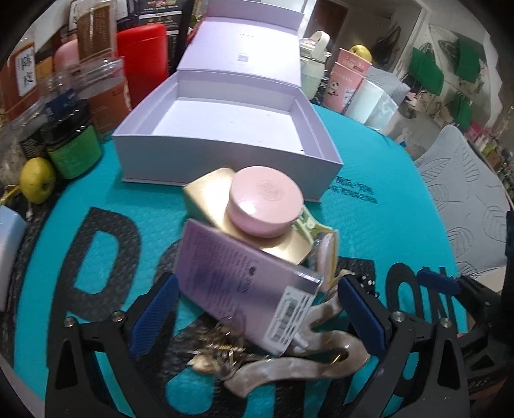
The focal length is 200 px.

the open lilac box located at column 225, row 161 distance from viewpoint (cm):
16.8
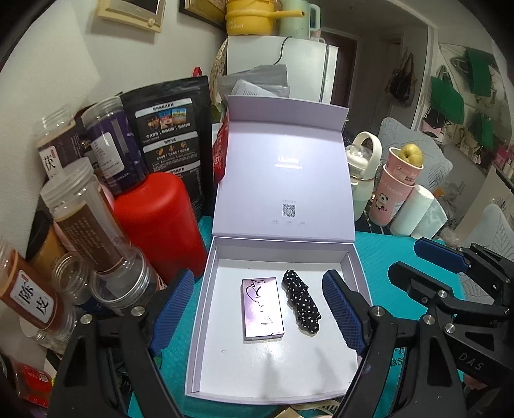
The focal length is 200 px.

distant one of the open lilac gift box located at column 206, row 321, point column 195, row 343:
open lilac gift box located at column 206, row 321
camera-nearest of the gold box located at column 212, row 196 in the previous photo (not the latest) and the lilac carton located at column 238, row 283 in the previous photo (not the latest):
lilac carton
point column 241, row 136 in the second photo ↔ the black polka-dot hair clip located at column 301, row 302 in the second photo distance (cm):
28.9
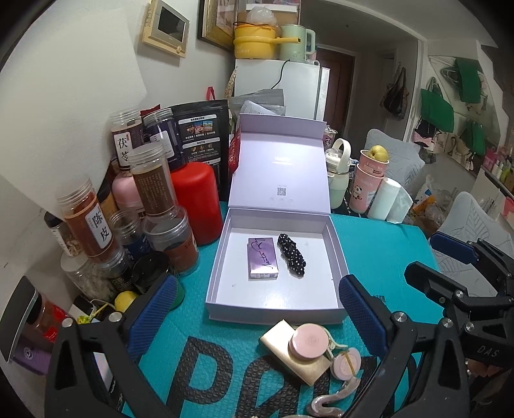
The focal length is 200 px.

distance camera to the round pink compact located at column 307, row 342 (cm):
20.6
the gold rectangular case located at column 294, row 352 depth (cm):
20.2
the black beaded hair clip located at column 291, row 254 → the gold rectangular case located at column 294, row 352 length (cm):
19.3
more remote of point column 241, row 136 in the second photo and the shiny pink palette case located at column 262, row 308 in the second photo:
point column 241, row 136 in the second photo
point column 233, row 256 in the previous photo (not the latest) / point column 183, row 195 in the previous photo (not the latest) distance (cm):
13.6
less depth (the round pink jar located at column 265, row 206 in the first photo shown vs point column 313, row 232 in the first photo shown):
round pink jar located at column 265, row 206 in the first photo shown
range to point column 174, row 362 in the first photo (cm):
10.2
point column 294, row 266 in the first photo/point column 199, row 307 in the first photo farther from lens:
point column 199, row 307 in the first photo
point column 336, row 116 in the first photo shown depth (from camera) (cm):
38.0
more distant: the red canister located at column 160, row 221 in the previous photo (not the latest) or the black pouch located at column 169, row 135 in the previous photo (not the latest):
black pouch
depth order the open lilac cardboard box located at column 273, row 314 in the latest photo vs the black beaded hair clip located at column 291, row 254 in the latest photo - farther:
black beaded hair clip
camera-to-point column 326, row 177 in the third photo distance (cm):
44.5
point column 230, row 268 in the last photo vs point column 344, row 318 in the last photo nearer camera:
point column 344, row 318 in the last photo
